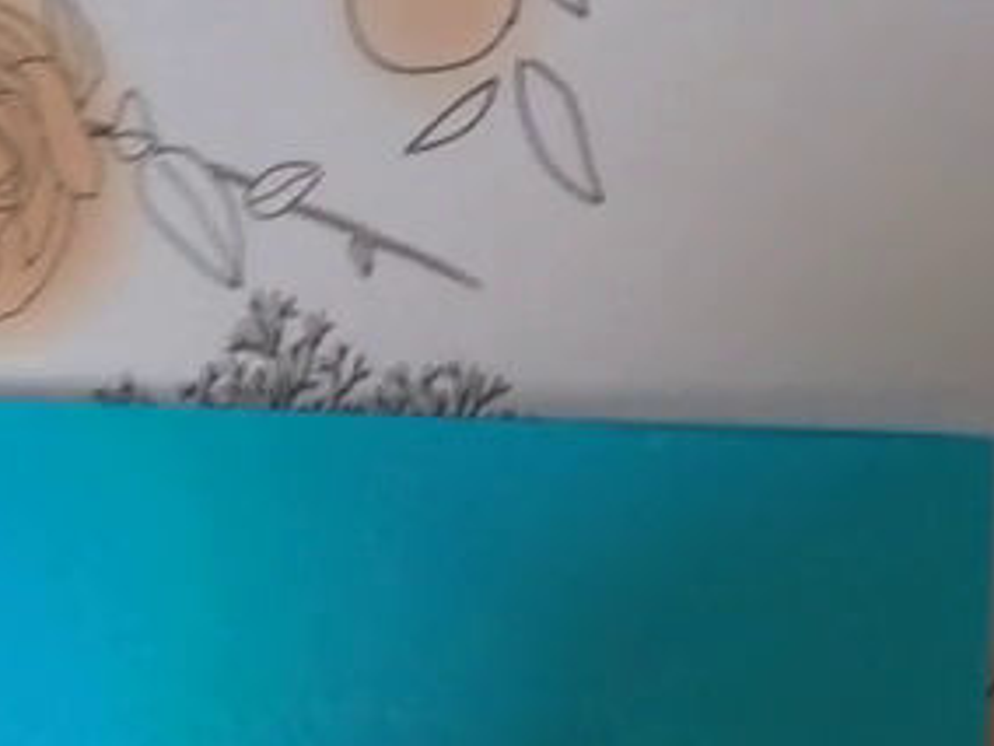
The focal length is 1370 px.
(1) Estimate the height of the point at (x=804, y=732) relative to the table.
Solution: 0 mm
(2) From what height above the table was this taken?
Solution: 90 mm
